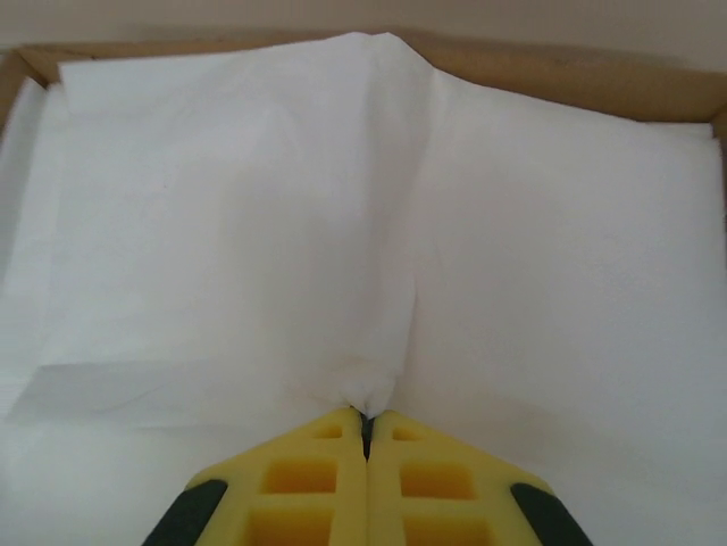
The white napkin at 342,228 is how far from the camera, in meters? Depth: 0.113 metres.
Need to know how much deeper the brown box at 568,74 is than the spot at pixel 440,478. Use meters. Roughly 0.059 metres farther from the camera.
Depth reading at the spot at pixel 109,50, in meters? Roughly 0.128 metres from the viewpoint.
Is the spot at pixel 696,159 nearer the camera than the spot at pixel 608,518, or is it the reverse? The spot at pixel 608,518 is nearer.
